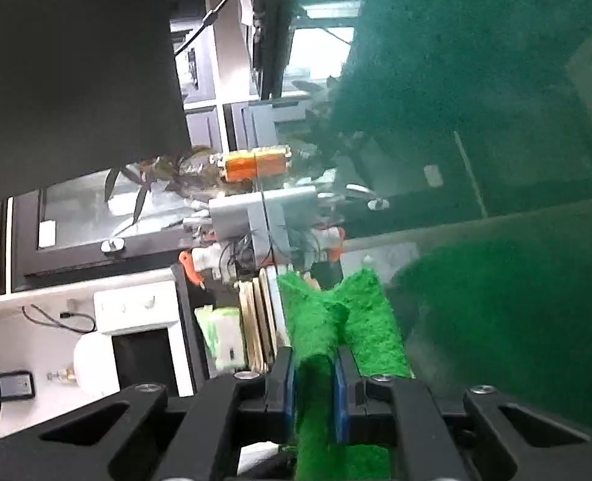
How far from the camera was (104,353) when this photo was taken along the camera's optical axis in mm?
1175

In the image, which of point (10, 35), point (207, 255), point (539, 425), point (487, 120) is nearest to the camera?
point (539, 425)

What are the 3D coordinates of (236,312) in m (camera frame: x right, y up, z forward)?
(-0.108, -0.129, 0.808)

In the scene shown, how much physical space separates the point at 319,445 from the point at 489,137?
0.10 meters

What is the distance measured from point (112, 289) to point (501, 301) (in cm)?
130.3

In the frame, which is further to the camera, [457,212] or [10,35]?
[10,35]

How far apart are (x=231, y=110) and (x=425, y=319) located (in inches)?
61.81

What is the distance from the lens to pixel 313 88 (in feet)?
1.02

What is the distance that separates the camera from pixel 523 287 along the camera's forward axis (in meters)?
0.12

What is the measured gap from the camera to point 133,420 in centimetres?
7.4

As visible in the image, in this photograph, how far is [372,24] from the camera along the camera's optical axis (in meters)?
0.19

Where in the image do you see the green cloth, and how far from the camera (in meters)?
[316,318], 0.150 meters

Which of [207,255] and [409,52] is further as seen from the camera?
[207,255]

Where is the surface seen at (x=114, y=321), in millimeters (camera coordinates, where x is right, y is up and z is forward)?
(-507, -223, 1185)

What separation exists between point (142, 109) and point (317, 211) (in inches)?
12.92

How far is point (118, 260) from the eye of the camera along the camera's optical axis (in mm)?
1335

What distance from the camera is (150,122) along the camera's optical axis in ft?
1.92

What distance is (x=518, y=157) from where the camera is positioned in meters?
0.11
